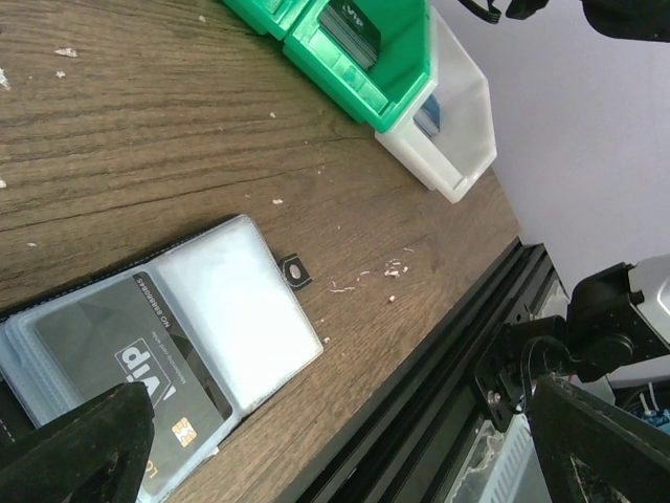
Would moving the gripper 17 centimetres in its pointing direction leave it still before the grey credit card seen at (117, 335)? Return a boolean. False
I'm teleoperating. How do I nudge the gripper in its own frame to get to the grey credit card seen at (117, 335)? Left 9.9 centimetres, down 3.7 centimetres, forward 7.7 centimetres
